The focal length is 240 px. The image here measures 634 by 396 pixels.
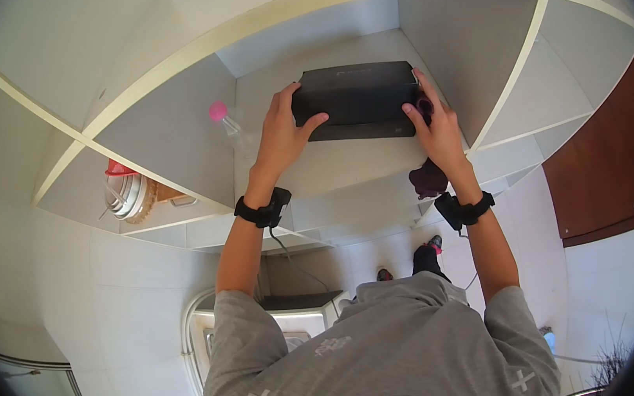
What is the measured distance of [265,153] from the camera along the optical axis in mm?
346

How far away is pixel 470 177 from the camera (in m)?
0.314

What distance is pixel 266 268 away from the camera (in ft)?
5.049

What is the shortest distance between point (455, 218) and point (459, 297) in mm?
283

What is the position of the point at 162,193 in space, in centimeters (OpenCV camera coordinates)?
(-39.4, -0.3, 52.5)

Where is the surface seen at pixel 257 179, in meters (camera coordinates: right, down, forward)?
(-0.088, -0.027, 0.351)

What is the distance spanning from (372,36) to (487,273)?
22.51 inches

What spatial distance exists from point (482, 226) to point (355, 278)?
1.231 meters

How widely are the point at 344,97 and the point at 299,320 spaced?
68.7 cm

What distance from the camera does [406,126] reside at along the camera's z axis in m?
0.379

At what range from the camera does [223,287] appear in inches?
14.48

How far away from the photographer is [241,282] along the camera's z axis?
1.226 ft

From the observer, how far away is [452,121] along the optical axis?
0.993 feet

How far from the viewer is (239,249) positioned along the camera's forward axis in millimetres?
364

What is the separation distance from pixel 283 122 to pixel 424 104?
0.687 feet

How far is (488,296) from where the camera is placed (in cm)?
32.6

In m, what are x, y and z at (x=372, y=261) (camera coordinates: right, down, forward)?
(0.353, 0.405, 1.472)
